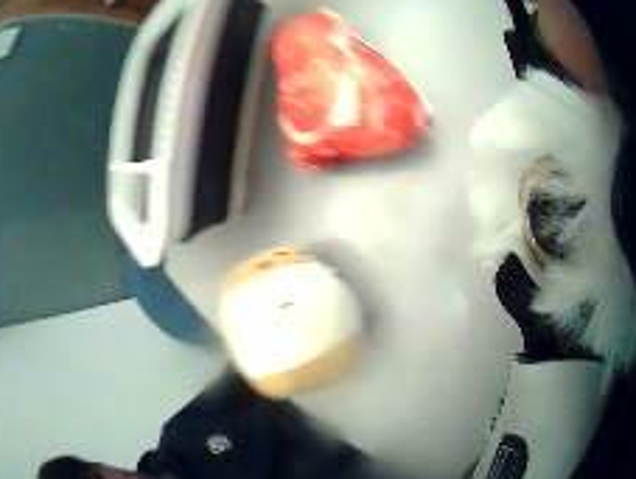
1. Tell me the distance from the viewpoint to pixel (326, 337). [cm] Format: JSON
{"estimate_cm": 12}
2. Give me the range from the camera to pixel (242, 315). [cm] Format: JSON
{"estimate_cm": 12}
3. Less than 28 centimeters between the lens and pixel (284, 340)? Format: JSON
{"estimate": true}
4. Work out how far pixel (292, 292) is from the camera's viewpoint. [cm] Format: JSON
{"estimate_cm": 12}
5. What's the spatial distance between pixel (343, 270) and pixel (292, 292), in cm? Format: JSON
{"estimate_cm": 7}
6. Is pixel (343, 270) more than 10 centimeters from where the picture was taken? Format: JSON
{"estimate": true}
